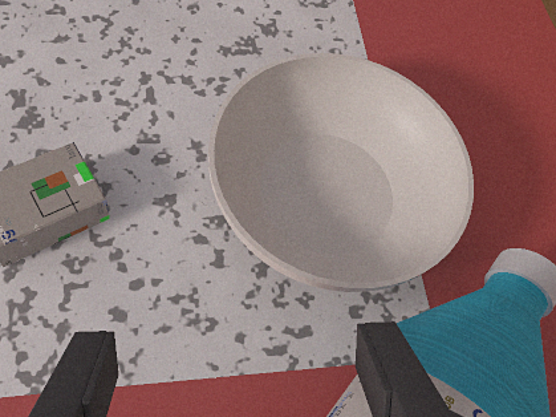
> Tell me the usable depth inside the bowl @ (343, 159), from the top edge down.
1.2 inches
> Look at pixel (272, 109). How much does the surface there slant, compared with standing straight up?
48°
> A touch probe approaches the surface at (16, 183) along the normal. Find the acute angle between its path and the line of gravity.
0°
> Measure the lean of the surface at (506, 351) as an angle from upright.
63°
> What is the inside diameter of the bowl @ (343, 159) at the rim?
4.7 inches
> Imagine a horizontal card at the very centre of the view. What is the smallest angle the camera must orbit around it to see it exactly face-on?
29°
